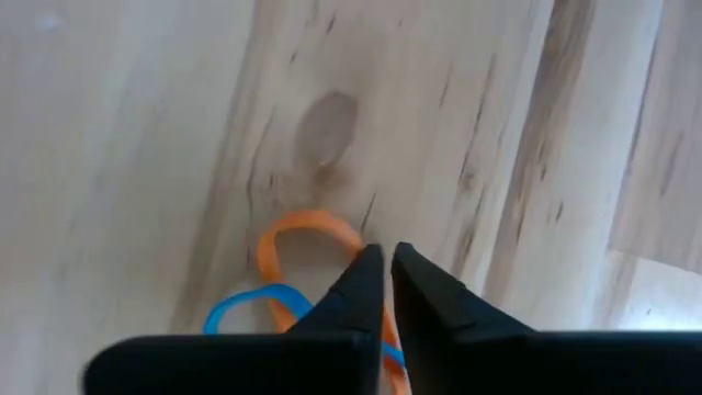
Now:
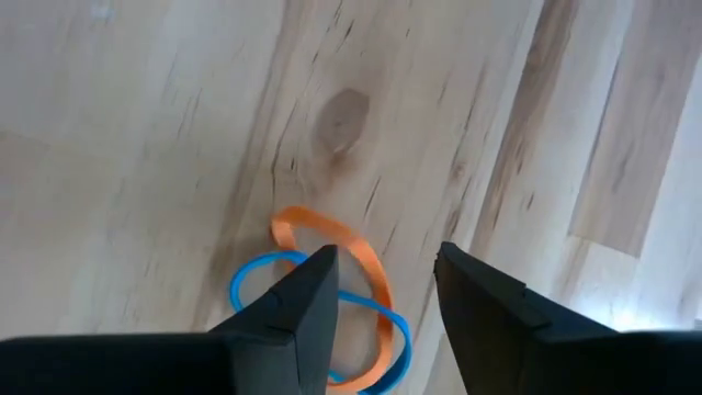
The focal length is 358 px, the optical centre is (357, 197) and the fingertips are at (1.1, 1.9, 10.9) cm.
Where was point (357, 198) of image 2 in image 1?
[351, 215]
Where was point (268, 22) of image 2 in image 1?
[236, 23]
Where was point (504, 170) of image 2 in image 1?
[524, 176]
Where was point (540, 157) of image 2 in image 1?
[567, 159]
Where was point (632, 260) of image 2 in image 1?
[694, 277]
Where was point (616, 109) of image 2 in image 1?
[657, 102]
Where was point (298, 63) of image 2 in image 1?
[274, 64]
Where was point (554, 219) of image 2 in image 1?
[589, 231]
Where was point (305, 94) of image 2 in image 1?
[283, 99]
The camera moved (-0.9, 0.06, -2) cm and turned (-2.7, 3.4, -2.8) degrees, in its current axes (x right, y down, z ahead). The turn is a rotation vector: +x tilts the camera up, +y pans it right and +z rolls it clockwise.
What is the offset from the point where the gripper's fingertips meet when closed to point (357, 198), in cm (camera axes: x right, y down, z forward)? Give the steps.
Same point in image 1: (351, 215)
Lens distortion: small
With the camera's turn undone = (351, 215) rotated by (2.7, -3.4, 2.8) degrees = (329, 197)
Parallax in x = 329 - 357 = -28 px
Pixels from centre = 329 - 357 = -28 px
Depth = (focal length * move right - pixels from centre * move ahead) / parallax = (358 * (-0.9) - (-28) * (-2)) / (-28) = (-322.2 - 56) / (-28) = -378.2 / (-28) = 13.5 cm
Right of the camera = (x - centre x) * depth / focal length = (357 - 357) * 13.5 / 358 = 0.0 cm
Down from the camera = (y - centre y) * depth / focal length = (198 - 197) * 13.5 / 358 = 0.0 cm
From the fingertips = (right, down, depth) - fingertips = (0.0, 0.0, 13.5) - (1.1, 1.9, 10.9) = (-1.1, -1.9, 2.6) cm
Is that point where the fingertips would close? no
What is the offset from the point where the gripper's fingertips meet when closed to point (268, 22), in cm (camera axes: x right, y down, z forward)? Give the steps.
Same point in image 1: (236, 23)
Lens distortion: small
With the camera's turn undone = (236, 23) rotated by (2.7, -3.4, 2.8) degrees = (218, -9)
Parallax in x = 218 - 268 = -50 px
Pixels from centre = 218 - 357 = -139 px
Depth = (focal length * move right - pixels from centre * move ahead) / parallax = (358 * (-0.9) - (-139) * (-2)) / (-50) = (-322.2 - 278) / (-50) = -600.2 / (-50) = 12.0 cm
Right of the camera = (x - centre x) * depth / focal length = (268 - 357) * 12.0 / 358 = -3.0 cm
Down from the camera = (y - centre y) * depth / focal length = (22 - 197) * 12.0 / 358 = -5.9 cm
From the fingertips = (right, down, depth) - fingertips = (-3.0, -5.9, 12.0) - (1.1, 1.9, 10.9) = (-4.1, -7.8, 1.1) cm
Is that point where the fingertips would close? no
